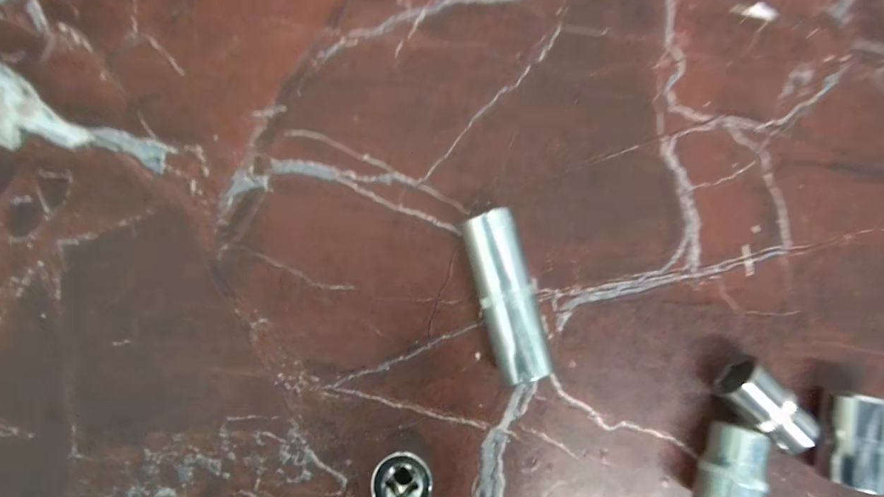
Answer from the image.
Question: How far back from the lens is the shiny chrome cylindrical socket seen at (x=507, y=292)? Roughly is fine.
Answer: 14 centimeters

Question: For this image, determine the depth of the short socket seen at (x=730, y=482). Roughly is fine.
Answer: 14 centimeters

